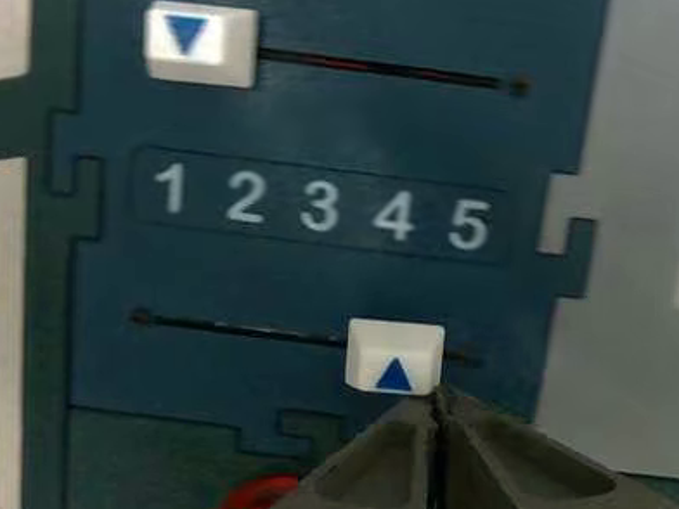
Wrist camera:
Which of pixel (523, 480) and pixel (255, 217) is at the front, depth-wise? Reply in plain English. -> Pixel (523, 480) sits closer.
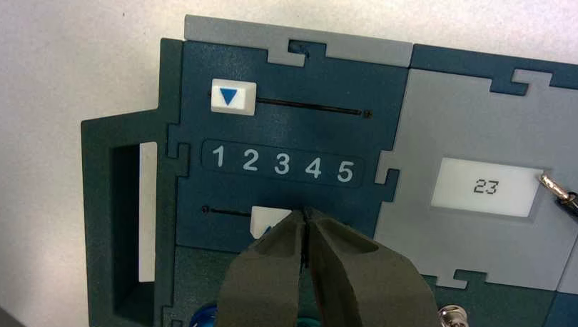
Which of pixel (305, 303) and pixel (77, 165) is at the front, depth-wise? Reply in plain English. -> Pixel (305, 303) sits closer.
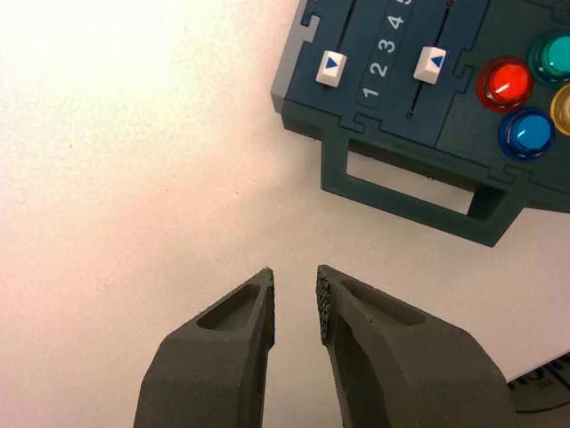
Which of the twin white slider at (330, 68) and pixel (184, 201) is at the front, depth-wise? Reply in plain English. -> The twin white slider at (330, 68) sits closer.
